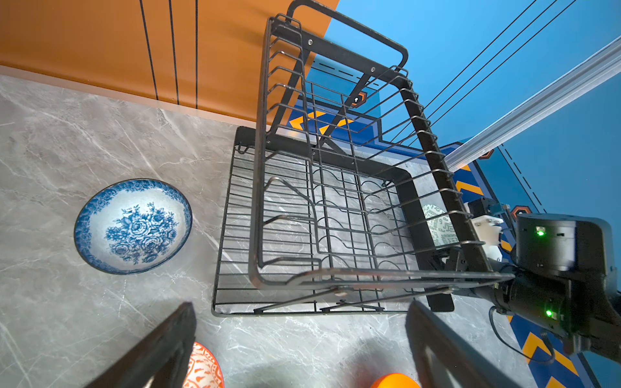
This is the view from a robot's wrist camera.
the surface at 310,363 distance to camera: 32.5 centimeters
more distant: the surface at 151,356 or the surface at 321,49: the surface at 321,49
farther one between the surface at 209,272 and the surface at 522,177: the surface at 522,177
depth at the surface at 412,219: 46.9 centimeters
direct distance the surface at 151,356–the surface at 412,219: 49.3 centimeters
the surface at 250,98 depth estimate: 47.3 centimeters
